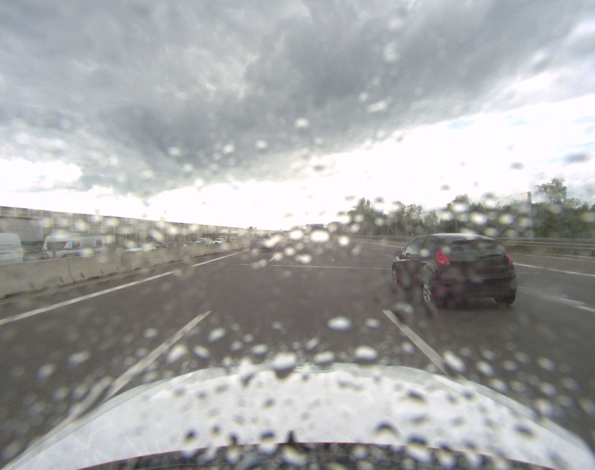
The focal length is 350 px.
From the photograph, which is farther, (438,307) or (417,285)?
(417,285)

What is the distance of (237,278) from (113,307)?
200 inches

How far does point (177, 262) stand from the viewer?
64.5ft

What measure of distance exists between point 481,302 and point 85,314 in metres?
7.14

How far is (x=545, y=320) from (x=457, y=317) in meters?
1.47

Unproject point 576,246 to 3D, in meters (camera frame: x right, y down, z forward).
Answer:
(14.75, 0.57, 18.25)

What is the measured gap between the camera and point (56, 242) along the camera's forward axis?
31.2m

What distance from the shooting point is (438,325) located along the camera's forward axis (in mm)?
5661

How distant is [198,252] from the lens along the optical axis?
960 inches

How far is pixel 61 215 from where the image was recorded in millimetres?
49292

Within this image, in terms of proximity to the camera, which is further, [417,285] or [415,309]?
[417,285]

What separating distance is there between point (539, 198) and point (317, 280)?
212 ft

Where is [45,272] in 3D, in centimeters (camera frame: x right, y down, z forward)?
(-719, 105, 1004)

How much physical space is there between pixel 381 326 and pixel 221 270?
10474 mm

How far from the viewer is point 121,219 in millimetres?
65958

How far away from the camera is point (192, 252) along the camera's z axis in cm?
2322

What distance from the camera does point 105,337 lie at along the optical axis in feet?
17.7

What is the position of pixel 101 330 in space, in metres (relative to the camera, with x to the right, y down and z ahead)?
(-3.23, 1.54, 5.80)

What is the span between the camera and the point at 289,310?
6.83 metres

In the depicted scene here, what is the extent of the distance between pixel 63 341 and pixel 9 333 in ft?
4.29

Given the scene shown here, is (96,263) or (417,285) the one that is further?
(96,263)

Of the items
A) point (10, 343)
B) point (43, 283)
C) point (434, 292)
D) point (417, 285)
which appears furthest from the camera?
point (43, 283)

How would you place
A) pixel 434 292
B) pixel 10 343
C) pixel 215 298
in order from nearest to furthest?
pixel 10 343 → pixel 434 292 → pixel 215 298
